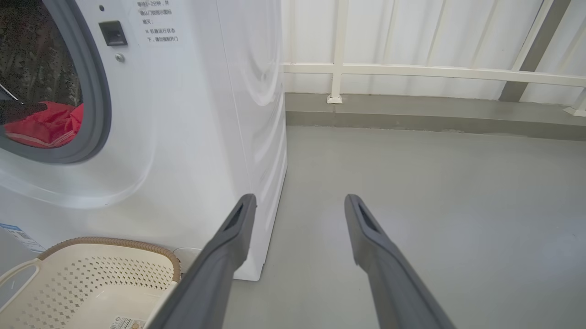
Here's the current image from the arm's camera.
the washing machine at <183, 114> or the white railing at <411, 70> farther away - The white railing
the white railing at <411, 70> distance from the washing machine at <183, 114> - 110.2 cm
the surface at <385, 297> depth from viewpoint - 6.5 cm
the surface at <305, 143> depth (from camera) - 97.2 cm
the surface at <290, 204> z-depth - 68.2 cm
distance the surface at <381, 44> to the surface at <305, 143> - 58.8 cm
the surface at <270, 184> camera distance - 53.5 cm
depth separation the surface at <379, 293> to the surface at <381, 44> - 94.8 cm
